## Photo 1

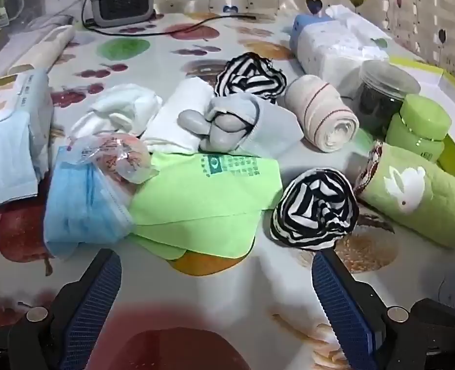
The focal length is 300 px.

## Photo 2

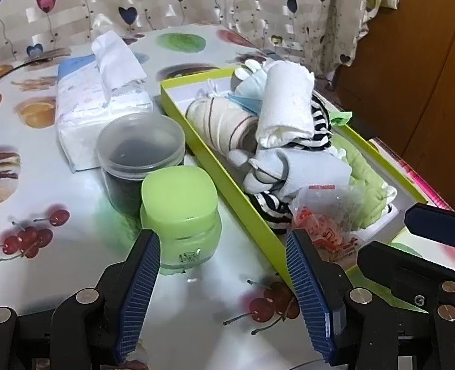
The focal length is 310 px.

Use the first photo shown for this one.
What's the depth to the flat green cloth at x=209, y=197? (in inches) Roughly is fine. 8 in
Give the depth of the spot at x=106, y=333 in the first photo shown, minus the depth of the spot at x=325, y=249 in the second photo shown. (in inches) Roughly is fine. -2 in
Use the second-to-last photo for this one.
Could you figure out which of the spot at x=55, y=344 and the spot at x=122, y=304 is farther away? the spot at x=122, y=304
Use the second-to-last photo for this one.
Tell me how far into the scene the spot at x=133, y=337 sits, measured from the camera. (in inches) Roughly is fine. 6 in
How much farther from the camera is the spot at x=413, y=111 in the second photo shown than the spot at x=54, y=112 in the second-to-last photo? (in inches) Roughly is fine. 23 in
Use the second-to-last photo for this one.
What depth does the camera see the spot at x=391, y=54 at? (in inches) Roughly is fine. 19 in
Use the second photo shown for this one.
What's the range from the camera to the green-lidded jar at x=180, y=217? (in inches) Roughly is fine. 7 in
